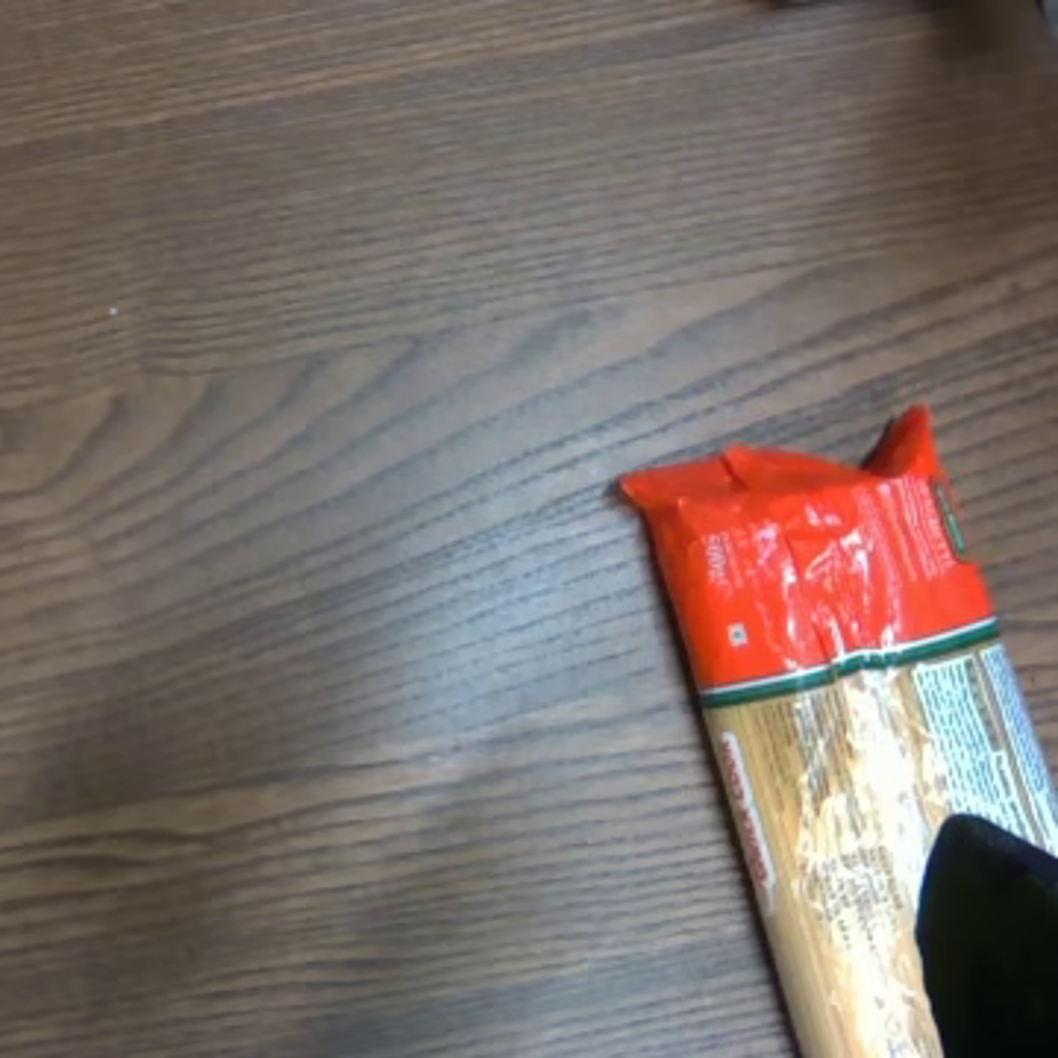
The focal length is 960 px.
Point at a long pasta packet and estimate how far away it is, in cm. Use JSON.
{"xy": [833, 615], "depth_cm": 25.2}
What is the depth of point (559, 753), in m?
0.278
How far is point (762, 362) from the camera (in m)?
0.298
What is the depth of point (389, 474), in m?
0.292
